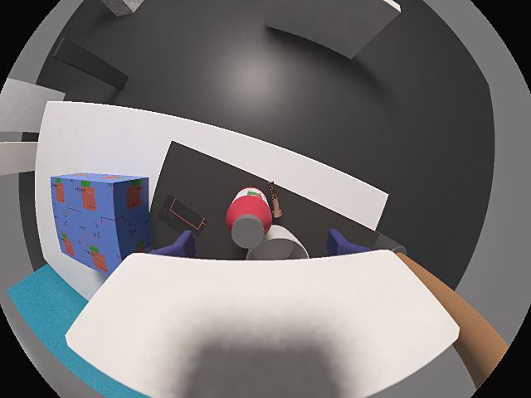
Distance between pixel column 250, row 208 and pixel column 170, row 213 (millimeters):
191 millimetres
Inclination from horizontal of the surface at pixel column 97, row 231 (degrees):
0°
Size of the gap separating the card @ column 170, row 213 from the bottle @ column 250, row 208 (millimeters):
57 millimetres
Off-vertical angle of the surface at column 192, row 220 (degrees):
90°
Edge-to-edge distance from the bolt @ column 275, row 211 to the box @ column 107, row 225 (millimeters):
216 millimetres
